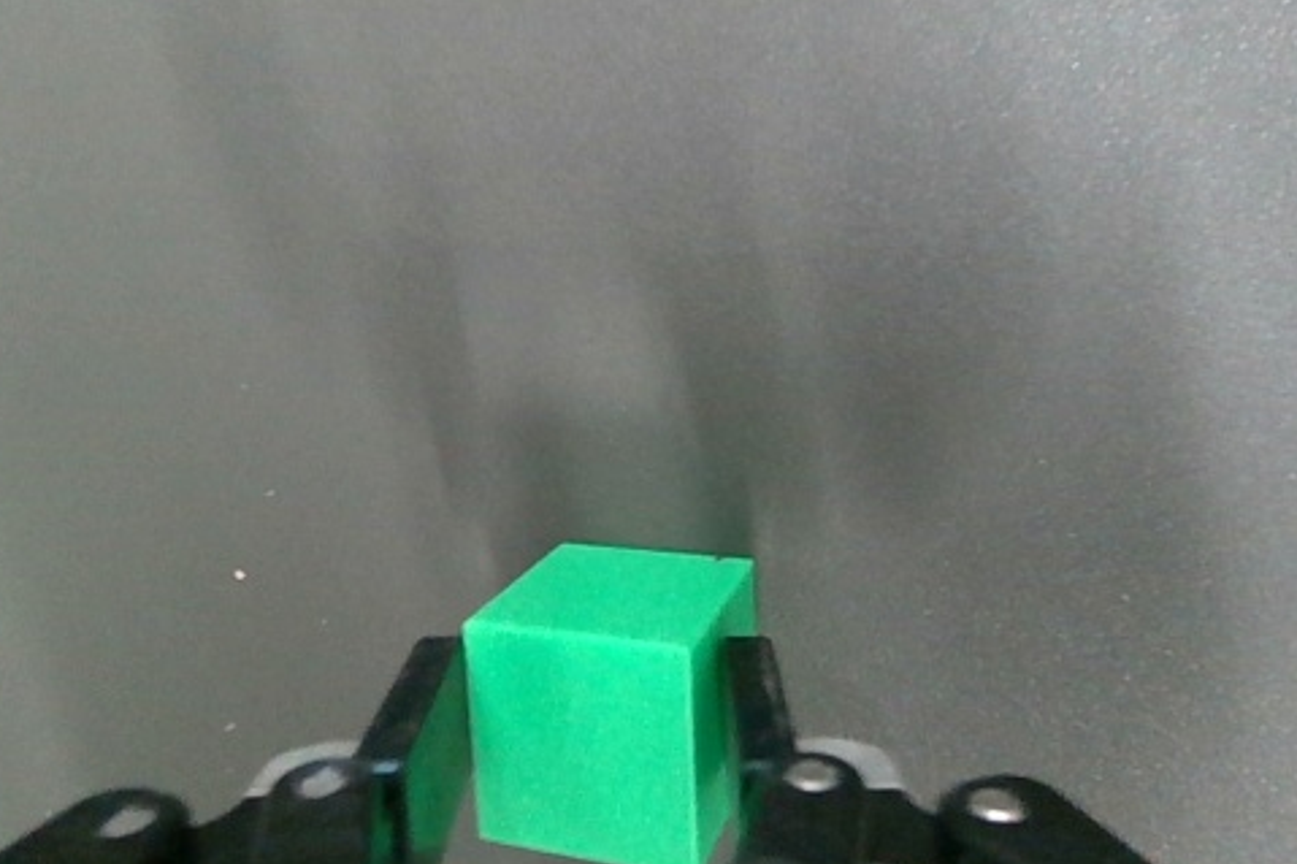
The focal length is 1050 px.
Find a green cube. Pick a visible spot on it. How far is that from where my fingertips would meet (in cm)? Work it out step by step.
Where the fingertips would meet: at (595, 741), depth ≈ 16.4 cm
Green cube: at (599, 708), depth ≈ 14.3 cm
Ahead = object depth − fingertip depth = 14.3 − 16.4 = -2.1 cm
Right of the fingertips ≈ 0.2 cm
Down from the fingertips ≈ -1.3 cm
Total distance = √(ahead² + right² + down²) = √((-2.1)² + 0.2² + (-1.3)²) = 2.5 cm
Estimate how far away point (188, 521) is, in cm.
21.0
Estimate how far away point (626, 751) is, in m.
0.143
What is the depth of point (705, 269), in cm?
16.7
